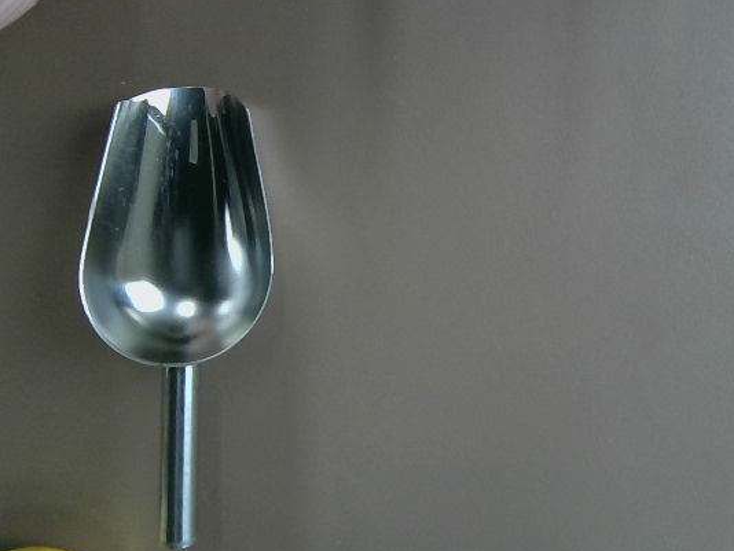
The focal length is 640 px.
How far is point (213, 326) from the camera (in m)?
0.339
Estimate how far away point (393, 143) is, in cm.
36.3
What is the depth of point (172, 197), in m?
0.342
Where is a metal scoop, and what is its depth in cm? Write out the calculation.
Pixel: (175, 265)
Opposite edges: (81, 296), (248, 330)
Apparent size = sqrt((248 - 81)^2 + (330 - 296)^2) = 170 px
Physical size ≈ 8.5 cm
Distance = focal length * physical size / apparent size = 640 * 8.5 / 170 = 32.0 cm
